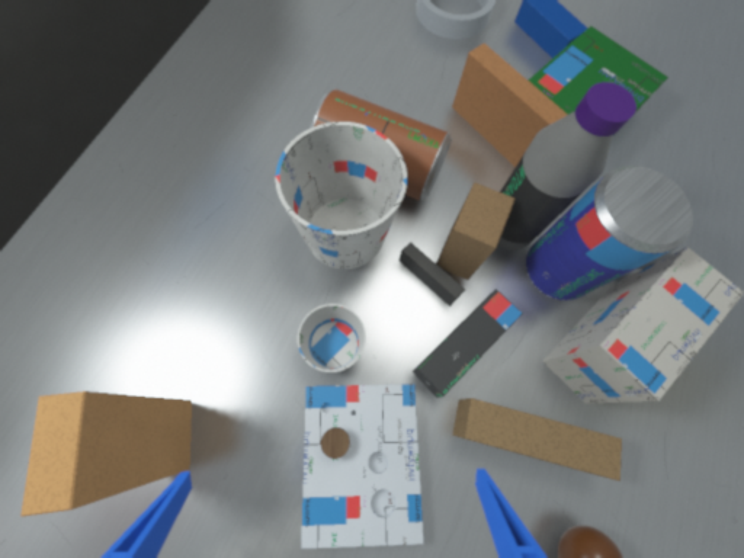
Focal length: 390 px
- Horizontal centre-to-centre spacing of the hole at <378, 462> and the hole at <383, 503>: 28 mm
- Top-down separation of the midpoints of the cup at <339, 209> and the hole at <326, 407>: 163 mm
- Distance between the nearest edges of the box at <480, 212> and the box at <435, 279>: 8 mm
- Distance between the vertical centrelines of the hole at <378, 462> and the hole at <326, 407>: 57 mm
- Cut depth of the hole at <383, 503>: 7 mm
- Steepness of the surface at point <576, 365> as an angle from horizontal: 90 deg
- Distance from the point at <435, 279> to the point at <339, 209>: 120 mm
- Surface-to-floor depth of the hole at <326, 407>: 5 mm
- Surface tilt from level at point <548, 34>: 89 deg
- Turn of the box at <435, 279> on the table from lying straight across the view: 44 deg
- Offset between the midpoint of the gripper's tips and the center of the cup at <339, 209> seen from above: 186 mm
